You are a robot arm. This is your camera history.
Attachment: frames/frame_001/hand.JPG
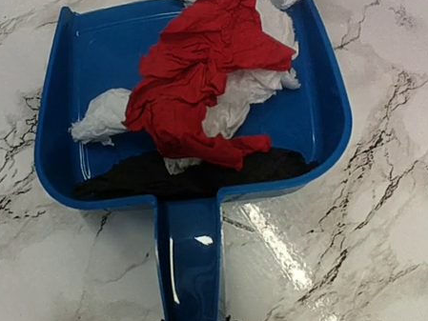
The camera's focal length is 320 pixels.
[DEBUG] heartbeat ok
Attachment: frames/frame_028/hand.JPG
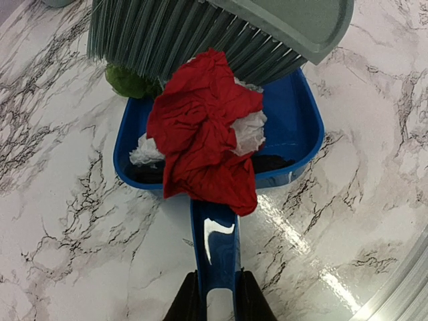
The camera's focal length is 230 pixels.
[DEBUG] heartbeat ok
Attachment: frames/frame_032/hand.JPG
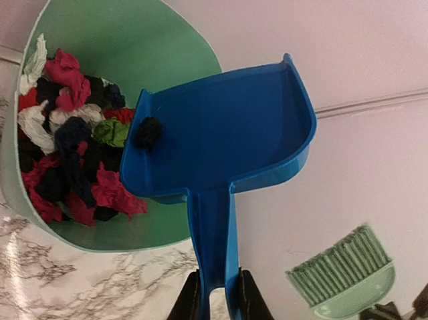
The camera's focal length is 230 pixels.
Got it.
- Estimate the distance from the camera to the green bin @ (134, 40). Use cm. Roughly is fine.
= 21
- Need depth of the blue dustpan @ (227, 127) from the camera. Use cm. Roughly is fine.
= 14
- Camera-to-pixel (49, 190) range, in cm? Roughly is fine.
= 18
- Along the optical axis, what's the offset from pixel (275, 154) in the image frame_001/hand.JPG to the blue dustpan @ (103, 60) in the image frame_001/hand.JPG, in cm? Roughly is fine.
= 3
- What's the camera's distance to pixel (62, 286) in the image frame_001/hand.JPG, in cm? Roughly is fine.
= 13
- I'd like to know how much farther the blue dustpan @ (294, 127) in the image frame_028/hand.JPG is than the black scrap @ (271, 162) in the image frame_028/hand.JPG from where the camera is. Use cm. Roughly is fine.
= 2
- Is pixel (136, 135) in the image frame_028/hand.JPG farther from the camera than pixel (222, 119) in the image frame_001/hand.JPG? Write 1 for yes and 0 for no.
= 1
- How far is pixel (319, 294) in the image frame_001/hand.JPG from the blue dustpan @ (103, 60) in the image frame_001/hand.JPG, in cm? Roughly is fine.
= 14
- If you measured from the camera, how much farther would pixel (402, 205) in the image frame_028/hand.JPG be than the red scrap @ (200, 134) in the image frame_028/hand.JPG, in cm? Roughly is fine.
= 5
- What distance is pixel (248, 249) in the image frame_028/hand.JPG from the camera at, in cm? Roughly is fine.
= 14
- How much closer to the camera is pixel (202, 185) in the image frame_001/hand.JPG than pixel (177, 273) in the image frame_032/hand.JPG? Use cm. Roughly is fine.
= 38
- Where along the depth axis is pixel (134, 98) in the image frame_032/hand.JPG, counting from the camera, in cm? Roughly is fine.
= 31
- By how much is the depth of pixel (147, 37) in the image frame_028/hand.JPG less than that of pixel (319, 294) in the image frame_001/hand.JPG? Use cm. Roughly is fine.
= 3
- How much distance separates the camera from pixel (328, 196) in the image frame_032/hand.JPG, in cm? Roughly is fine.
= 67
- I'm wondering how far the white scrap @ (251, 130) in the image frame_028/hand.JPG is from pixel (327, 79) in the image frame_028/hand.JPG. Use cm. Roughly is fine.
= 11
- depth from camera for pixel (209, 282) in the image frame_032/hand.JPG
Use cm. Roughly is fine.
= 8
